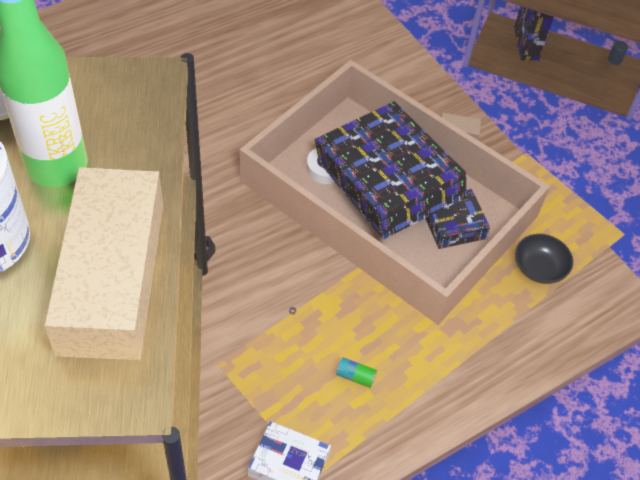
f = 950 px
Taking depth into account, what's the distance between the box seen at <106, 265> and pixel <533, 134> in metres?
Somewhere around 2.14m.
Report the depth difference of pixel <307, 183> with respect to the box seen at <106, 265>. (in metres)
Looks like 0.66m.
Between pixel <533, 134> and the battery seen at <356, 372>, which is further from where the shot was taken?
Pixel <533, 134>, it's more distant.
what's the real distance pixel <541, 288> to the battery seen at <356, 372>
(in metres)
Straight line: 0.32m.
Depth comparison between pixel <1, 406> and pixel <248, 153>: which is farther?
Probably pixel <248, 153>.
Pixel <218, 314> is less than 0.6m from camera, true?
no
Work out how far pixel <541, 288> is from the camera's viewpoint. (in metres)
Somewhere near 1.39m.
